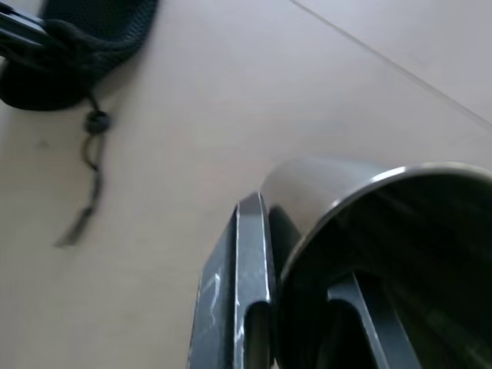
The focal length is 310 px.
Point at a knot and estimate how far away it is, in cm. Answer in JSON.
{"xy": [98, 121], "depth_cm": 22.6}
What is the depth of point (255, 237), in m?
0.066
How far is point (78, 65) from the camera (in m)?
0.224
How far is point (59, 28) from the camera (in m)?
0.207
